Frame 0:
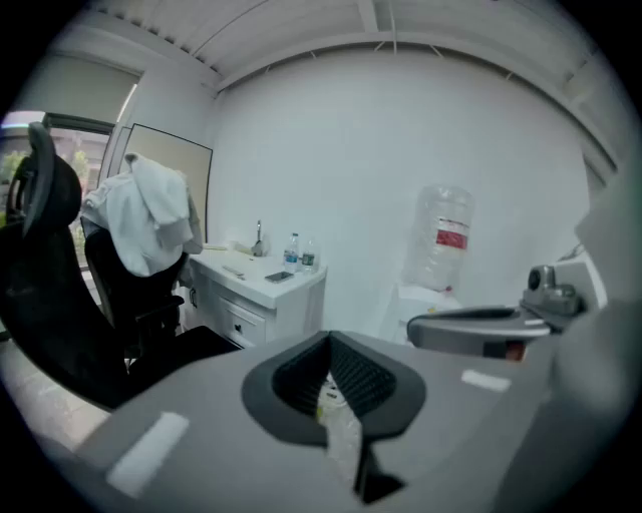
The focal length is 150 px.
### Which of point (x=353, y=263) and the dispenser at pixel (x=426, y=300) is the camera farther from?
point (x=353, y=263)

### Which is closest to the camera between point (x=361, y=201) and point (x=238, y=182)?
point (x=361, y=201)

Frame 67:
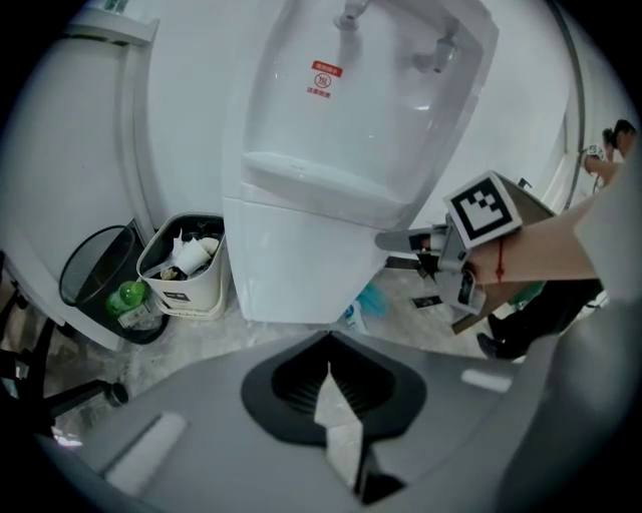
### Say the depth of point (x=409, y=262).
roughly 80.3 centimeters

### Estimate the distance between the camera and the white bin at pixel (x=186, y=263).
roughly 27.5 centimeters

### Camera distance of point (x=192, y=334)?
roughly 31.8 centimeters

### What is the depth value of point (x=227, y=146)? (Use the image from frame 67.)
roughly 12.5 centimeters

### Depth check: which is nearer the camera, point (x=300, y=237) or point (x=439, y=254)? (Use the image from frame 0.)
point (x=439, y=254)

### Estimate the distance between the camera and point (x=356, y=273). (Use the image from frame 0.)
roughly 75.7 centimeters

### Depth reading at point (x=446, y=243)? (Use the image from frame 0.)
roughly 49.8 centimeters

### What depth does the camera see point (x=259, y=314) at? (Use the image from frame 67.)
roughly 36.9 centimeters

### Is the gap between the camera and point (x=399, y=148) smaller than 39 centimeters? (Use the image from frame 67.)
yes

